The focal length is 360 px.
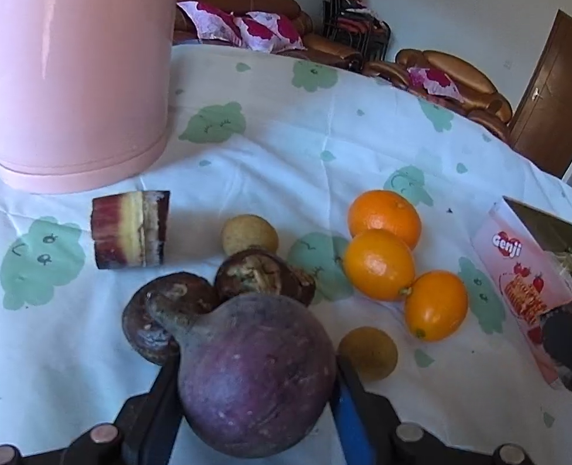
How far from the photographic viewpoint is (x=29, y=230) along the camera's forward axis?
0.161 meters

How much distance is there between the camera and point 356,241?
18.7 cm

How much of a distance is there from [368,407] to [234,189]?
0.570 feet

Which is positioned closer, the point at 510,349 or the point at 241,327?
the point at 241,327

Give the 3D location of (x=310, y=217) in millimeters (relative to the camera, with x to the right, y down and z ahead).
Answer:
(16, -9, 231)

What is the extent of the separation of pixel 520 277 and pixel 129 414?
25.9 centimetres

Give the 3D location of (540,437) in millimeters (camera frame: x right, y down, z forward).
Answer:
(151, 110, 143)

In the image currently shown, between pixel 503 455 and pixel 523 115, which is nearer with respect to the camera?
pixel 503 455

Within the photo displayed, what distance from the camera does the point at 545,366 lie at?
184 mm

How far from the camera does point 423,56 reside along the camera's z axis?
337.6 cm

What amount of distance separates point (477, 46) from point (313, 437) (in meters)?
4.471

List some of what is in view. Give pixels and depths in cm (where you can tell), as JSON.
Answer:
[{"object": "tall pink kettle", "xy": [74, 31], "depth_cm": 14.7}, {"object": "round purple fruit", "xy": [256, 377], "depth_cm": 8.1}, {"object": "tin", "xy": [561, 272]}]

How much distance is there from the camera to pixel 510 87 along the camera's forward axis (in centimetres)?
330.0

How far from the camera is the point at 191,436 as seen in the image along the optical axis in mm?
111

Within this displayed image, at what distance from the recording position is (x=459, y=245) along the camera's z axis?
0.264m

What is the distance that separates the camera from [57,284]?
0.142m

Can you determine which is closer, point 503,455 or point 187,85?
point 503,455

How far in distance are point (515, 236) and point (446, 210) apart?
0.078 m
